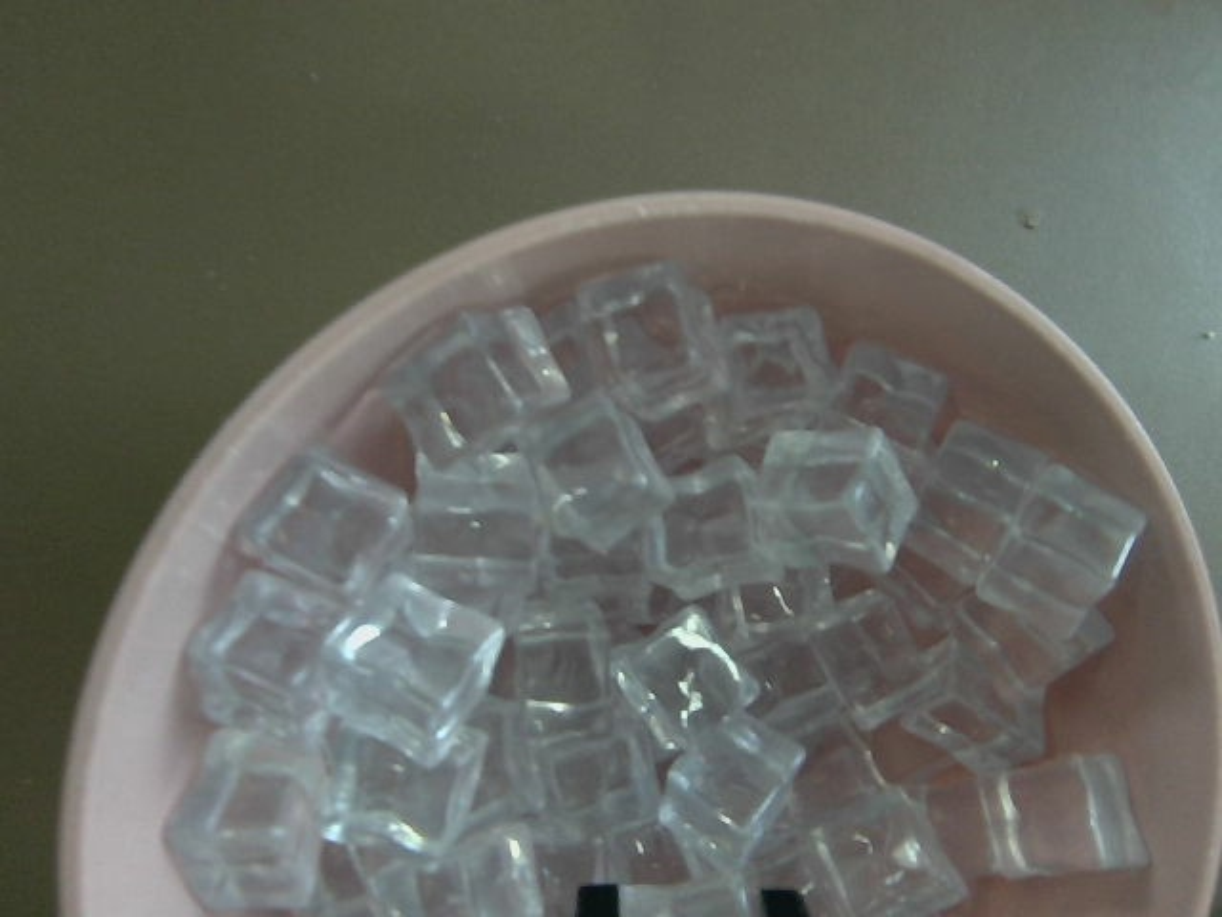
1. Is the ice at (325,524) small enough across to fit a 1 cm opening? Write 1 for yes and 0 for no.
0
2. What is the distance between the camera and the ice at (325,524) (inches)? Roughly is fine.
6 in
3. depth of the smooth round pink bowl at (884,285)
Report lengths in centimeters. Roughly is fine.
17 cm
